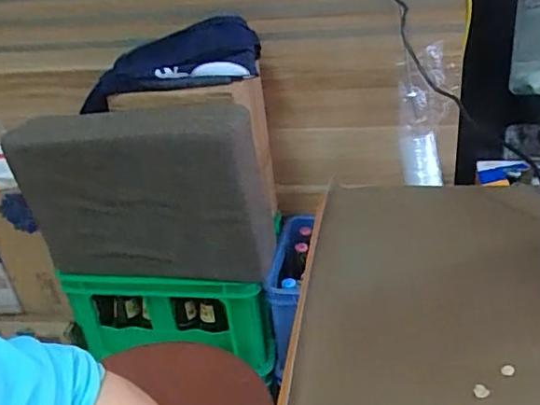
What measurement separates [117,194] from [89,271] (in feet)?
0.744

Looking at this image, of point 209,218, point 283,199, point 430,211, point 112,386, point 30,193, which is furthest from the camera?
point 283,199

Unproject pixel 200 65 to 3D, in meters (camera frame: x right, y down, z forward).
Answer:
(-0.116, -0.227, 0.911)

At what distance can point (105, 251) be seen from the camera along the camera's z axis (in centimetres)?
103.0

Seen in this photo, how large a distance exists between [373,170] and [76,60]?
0.681 meters

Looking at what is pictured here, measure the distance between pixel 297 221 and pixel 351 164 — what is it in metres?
0.185

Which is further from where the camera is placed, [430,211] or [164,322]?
[164,322]

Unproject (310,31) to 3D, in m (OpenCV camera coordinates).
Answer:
(0.079, -0.335, 1.060)

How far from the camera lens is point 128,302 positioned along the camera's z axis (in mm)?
1114

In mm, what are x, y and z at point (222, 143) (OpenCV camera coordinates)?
(-75, -94, 863)

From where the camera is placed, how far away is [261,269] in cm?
97.5

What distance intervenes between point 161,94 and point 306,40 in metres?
0.321

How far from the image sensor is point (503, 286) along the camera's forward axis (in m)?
0.528

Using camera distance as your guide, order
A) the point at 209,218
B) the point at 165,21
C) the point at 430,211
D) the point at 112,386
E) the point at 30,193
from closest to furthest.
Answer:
the point at 112,386 < the point at 430,211 < the point at 209,218 < the point at 30,193 < the point at 165,21

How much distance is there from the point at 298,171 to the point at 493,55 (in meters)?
0.468

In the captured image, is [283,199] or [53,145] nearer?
[53,145]

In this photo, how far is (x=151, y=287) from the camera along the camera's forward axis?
1.048 m

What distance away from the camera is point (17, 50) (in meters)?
1.211

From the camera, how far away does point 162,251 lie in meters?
0.991

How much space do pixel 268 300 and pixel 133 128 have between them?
396 millimetres

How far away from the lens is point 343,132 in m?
1.124

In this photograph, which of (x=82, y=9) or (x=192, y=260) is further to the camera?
(x=82, y=9)

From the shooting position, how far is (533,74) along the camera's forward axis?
1.143m
